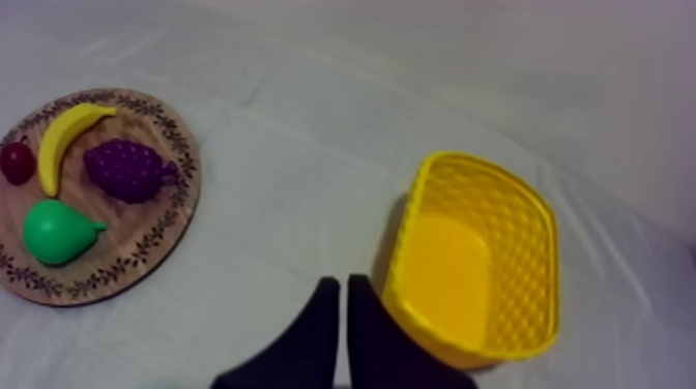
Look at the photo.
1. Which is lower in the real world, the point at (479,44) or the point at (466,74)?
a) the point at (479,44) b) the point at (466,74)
b
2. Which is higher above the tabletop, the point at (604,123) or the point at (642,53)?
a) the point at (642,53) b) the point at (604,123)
a
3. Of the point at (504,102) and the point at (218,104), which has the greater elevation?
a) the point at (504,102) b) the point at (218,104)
a
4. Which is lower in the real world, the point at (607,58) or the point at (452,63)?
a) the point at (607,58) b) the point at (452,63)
b
